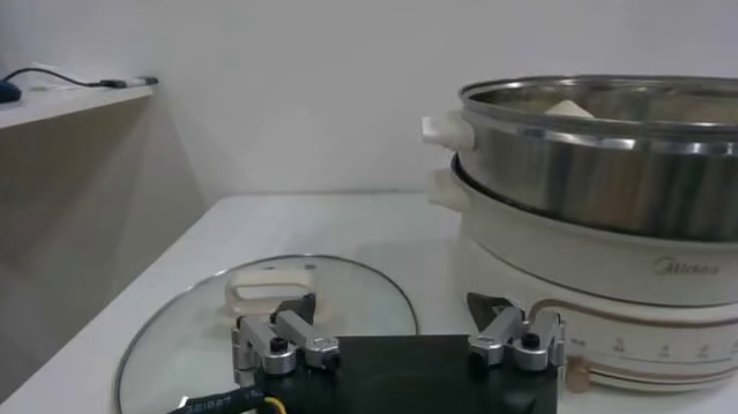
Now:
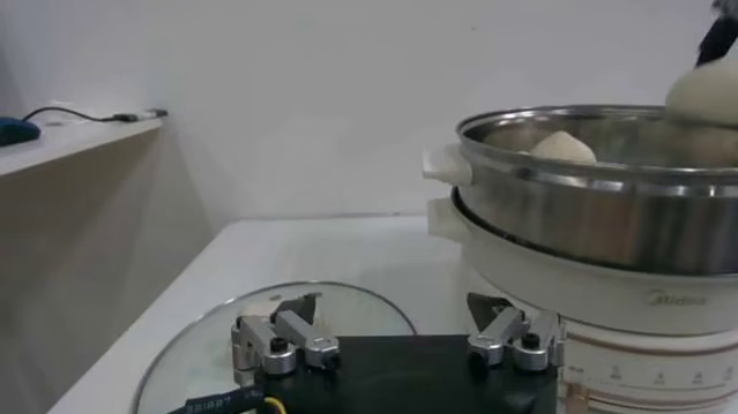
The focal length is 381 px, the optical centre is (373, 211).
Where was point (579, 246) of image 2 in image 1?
[586, 210]
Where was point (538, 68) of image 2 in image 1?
[544, 39]
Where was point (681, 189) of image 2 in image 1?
[697, 147]
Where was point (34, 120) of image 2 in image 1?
[15, 81]
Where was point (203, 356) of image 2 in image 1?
[192, 326]
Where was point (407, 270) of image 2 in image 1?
[403, 245]
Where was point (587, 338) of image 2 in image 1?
[590, 309]
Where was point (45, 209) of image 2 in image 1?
[33, 180]
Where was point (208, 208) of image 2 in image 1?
[201, 181]
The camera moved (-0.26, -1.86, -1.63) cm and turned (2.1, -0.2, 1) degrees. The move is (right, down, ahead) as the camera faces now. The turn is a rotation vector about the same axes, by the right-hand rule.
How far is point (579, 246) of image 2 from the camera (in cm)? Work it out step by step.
In image 1: (586, 210)
Lens distortion: small
With the camera's turn undone = (586, 210) rotated by (-2.1, 0.2, -1) degrees = (588, 220)
Shift in y = 220 - 246 = -26 px
Pixels from centre = 220 - 211 = 9 px
Depth = (focal length · move down - pixels from centre · move ahead) / shift = (381 · (-1.86) - 9 · (-1.63)) / (-26) = (-708.66 - (-14.67)) / (-26) = -693.99 / (-26) = 26.7 cm
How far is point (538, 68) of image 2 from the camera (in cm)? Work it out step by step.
In image 1: (544, 39)
Lens distortion: small
With the camera's turn undone = (544, 39) rotated by (-2.1, 0.2, -1) degrees = (540, 52)
Shift in y = 52 - 68 = -16 px
Pixels from centre = 52 - 211 = -159 px
Depth = (focal length · move down - pixels from centre · move ahead) / shift = (381 · (-1.86) - (-159) · (-1.63)) / (-16) = (-708.66 - 259.17) / (-16) = -967.83 / (-16) = 60.5 cm
